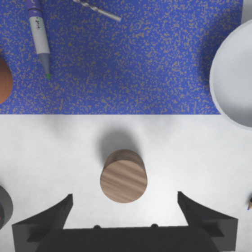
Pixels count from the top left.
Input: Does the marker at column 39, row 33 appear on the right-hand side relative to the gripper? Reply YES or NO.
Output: NO.
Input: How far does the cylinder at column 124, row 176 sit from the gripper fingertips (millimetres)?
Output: 20 millimetres.
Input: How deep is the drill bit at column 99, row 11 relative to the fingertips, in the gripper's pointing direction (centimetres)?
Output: 4.0 centimetres.
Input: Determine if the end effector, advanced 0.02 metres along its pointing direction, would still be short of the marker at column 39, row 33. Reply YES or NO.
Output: YES.
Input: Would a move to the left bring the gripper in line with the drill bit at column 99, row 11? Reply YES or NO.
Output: YES.
